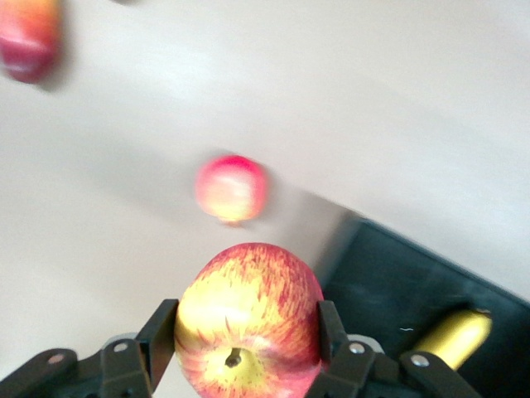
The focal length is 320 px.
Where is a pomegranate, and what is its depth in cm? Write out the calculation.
Position in the image: (232, 188)
Endpoints: (232, 155), (232, 224)
Apparent span = 224 - 155 = 69 px
Physical span: about 8.1 cm
Distance = focal length * physical span / apparent span = 320 * 8.1 / 69 = 37.6 cm
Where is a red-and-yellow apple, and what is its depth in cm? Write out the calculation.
Position in the image: (249, 306)
Endpoints: (175, 320), (318, 320)
Apparent span = 318 - 175 = 143 px
Physical span: about 6.4 cm
Distance = focal length * physical span / apparent span = 320 * 6.4 / 143 = 14.3 cm
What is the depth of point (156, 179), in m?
0.437
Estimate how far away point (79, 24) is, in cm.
41.3
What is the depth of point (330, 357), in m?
0.121
